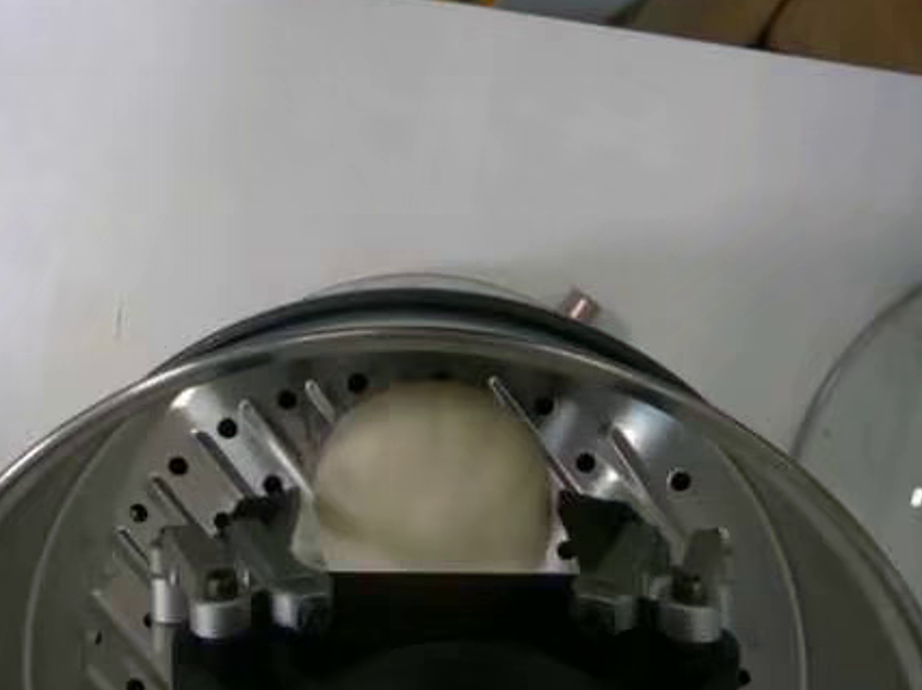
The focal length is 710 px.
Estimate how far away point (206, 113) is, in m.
0.371
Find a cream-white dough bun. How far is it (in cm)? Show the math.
Position in the image: (433, 474)
Opposite edges: (314, 475), (550, 475)
Size in the image = 550 - 314 = 236 px
Physical size: about 7.3 cm
Depth = focal length * physical size / size in the image = 710 * 7.3 / 236 = 22.0 cm
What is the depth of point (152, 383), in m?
0.167
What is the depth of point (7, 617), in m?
0.238
